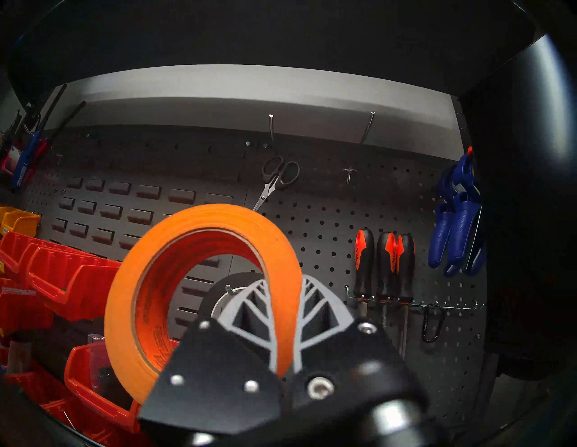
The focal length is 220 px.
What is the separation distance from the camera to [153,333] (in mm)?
110

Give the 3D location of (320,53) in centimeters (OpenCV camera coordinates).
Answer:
(7.4, -34.9, 41.3)

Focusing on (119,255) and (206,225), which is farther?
(119,255)

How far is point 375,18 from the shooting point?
0.303 m

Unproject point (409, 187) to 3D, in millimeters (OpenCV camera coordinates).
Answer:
(231, -64, 389)

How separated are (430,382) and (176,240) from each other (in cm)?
41.9

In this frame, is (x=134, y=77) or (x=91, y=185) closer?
(x=91, y=185)

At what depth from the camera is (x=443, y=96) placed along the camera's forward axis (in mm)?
592

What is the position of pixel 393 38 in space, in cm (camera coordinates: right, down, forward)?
(19.8, -33.5, 33.5)

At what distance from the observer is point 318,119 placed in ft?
1.877

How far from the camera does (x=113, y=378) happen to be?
0.204 meters

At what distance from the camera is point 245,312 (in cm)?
9.0

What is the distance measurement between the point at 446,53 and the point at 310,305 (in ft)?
1.697

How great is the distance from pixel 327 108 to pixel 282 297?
601 millimetres

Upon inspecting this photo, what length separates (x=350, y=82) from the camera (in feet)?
2.003

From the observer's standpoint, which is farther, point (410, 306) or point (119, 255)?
point (119, 255)

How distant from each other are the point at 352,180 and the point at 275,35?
323 millimetres

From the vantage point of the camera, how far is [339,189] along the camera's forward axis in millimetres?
391

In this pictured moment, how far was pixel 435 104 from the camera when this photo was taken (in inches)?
22.98

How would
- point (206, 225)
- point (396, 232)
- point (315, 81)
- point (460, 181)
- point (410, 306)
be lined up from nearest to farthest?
point (206, 225), point (460, 181), point (410, 306), point (396, 232), point (315, 81)

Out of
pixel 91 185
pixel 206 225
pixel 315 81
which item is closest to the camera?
pixel 206 225

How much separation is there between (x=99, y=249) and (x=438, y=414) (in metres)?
0.671

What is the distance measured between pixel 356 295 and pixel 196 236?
0.267m
